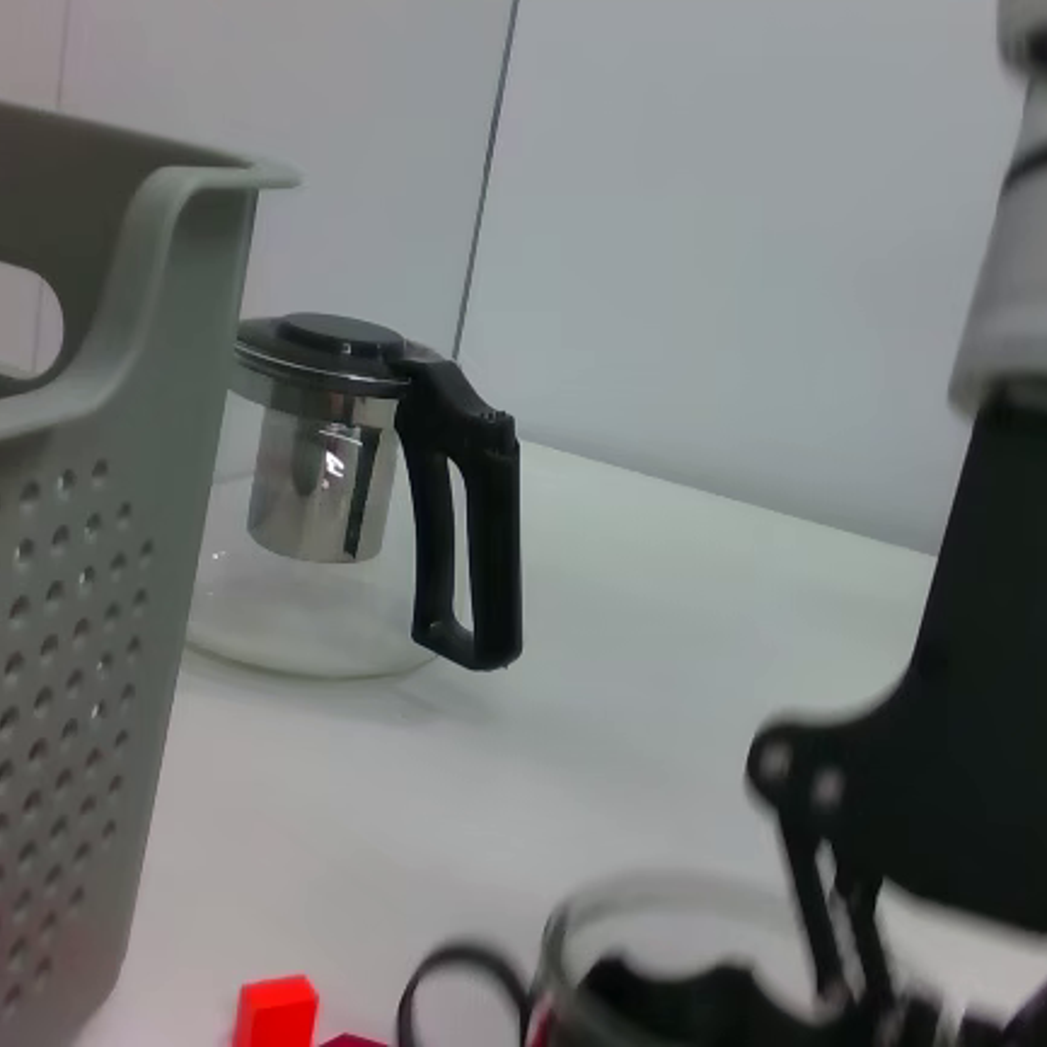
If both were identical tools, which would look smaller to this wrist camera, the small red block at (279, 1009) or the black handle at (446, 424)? the black handle
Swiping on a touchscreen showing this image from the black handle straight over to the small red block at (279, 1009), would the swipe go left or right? left
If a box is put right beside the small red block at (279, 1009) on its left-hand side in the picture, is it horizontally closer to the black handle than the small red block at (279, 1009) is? no
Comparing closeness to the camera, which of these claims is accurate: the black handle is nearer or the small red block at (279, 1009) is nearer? the small red block is nearer
